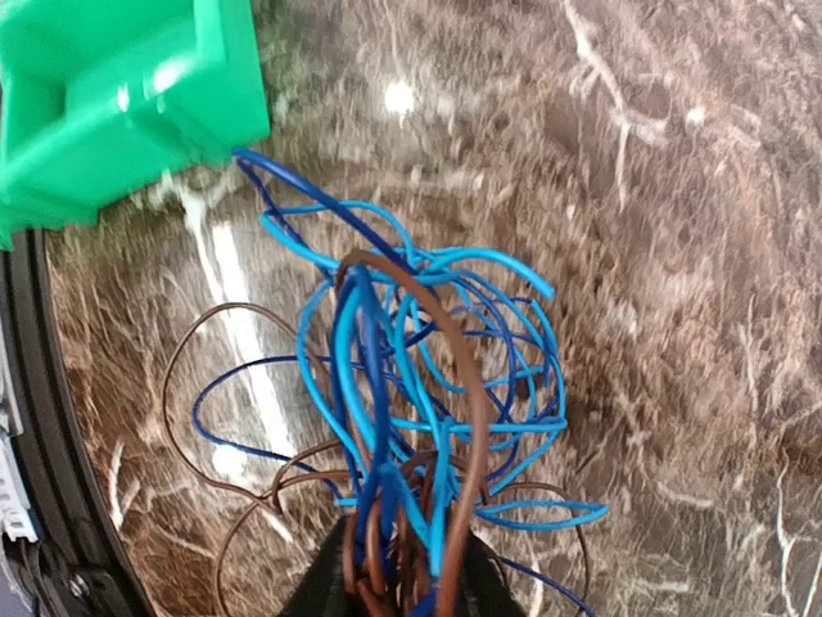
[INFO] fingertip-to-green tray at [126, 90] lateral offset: Left: 4 in
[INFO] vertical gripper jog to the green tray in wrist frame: Up: 4 in
